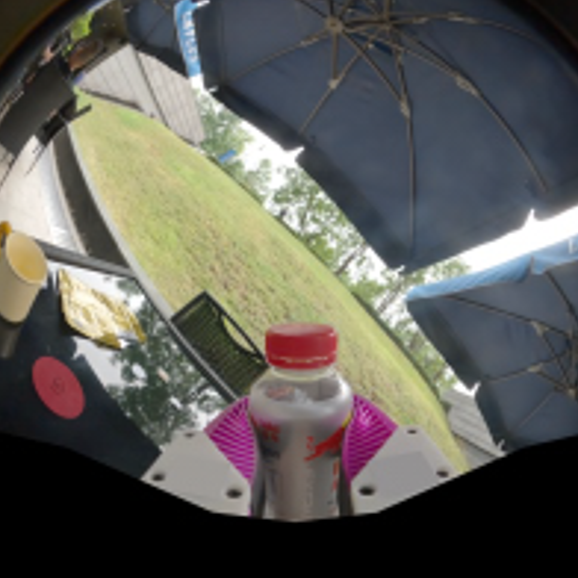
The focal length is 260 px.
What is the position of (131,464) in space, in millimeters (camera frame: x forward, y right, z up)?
(216, -202, -222)

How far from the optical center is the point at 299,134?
6.194ft

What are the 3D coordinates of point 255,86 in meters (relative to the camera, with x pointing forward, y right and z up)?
(1.766, -0.318, 1.814)

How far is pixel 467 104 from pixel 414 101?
339 millimetres

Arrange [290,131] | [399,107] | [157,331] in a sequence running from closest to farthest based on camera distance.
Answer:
1. [157,331]
2. [399,107]
3. [290,131]

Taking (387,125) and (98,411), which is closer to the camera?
(98,411)

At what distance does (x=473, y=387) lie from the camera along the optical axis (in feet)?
6.551

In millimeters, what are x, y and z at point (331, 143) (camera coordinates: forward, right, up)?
(1724, 320, 1113)

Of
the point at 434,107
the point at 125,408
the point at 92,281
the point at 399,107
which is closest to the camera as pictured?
the point at 125,408

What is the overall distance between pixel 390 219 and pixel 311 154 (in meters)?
0.825

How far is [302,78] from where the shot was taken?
4.683ft

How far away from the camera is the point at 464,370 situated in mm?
1992

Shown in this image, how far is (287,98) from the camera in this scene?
1.669 m

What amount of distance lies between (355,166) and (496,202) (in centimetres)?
106.3

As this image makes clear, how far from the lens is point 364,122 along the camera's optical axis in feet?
4.596

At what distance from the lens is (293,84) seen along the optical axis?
151.9 cm

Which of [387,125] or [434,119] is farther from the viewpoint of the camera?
[387,125]

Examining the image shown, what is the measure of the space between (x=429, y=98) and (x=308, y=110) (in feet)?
3.240

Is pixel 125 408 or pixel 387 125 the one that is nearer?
pixel 125 408

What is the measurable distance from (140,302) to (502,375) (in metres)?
2.835

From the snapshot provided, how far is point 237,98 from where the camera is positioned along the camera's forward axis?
6.419ft

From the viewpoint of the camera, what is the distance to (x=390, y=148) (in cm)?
139.9

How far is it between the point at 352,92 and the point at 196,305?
1.595 metres
